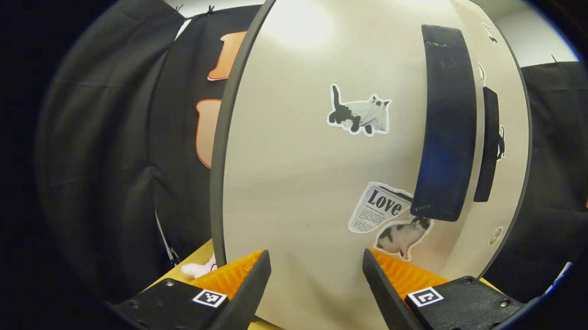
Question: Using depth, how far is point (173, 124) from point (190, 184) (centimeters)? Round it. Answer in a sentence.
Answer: Measured point to point, point (173, 124) and point (190, 184) are 29 cm apart.

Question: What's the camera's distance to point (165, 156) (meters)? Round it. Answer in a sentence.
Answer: Point (165, 156) appears at a camera distance of 0.68 m.

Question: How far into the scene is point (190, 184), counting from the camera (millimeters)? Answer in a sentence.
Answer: From where the picture was taken, point (190, 184) is about 715 mm away.

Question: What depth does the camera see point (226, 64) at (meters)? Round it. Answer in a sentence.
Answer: In this image, the depth of point (226, 64) is roughly 0.64 m.

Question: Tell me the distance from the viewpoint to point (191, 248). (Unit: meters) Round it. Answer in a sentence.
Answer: The depth of point (191, 248) is 0.75 m.

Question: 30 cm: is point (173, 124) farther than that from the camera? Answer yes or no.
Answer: Yes.

